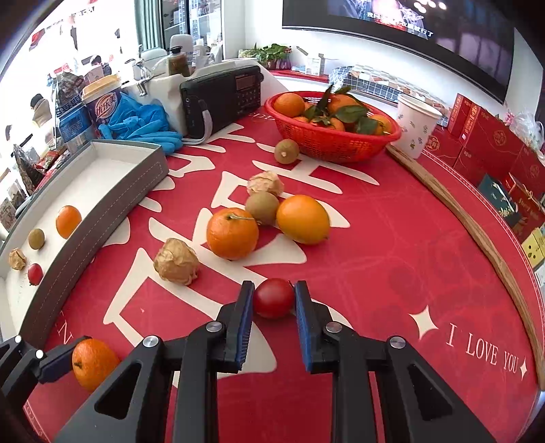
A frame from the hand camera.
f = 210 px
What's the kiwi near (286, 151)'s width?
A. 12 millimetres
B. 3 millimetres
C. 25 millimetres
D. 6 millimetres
C
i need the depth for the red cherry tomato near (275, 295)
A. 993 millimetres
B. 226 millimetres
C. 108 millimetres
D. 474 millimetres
C
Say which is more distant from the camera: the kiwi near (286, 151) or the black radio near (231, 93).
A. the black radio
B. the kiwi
A
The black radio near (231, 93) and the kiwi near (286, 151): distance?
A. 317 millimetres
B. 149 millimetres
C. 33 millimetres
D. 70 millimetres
B
